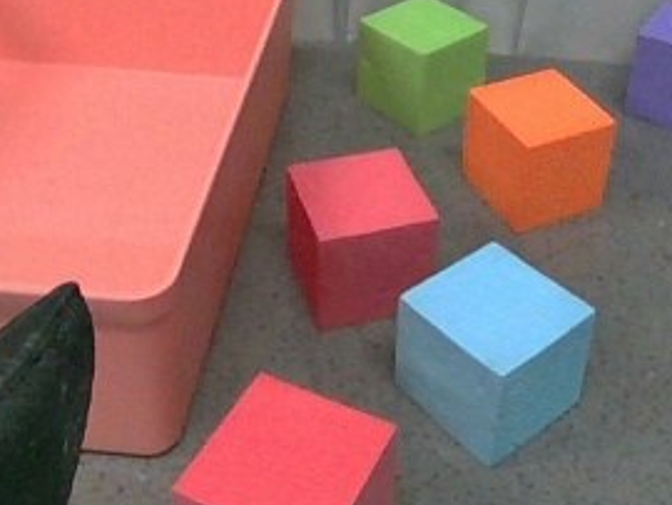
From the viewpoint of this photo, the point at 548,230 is 56.1 cm away.
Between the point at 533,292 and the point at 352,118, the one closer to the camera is the point at 533,292.
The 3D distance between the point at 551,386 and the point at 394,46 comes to 26.3 cm.
